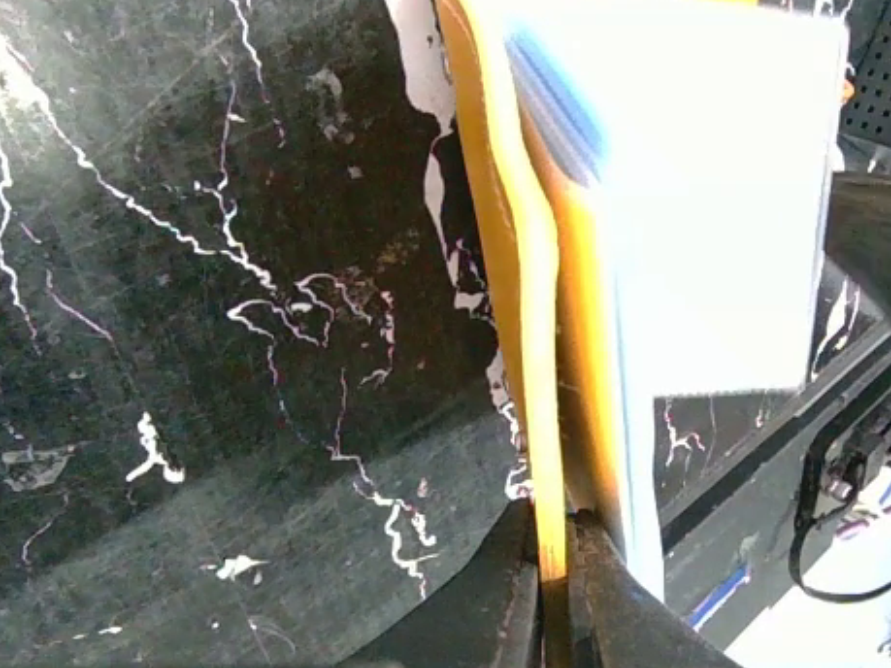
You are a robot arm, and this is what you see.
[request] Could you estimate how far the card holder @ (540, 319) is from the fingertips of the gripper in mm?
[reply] 61
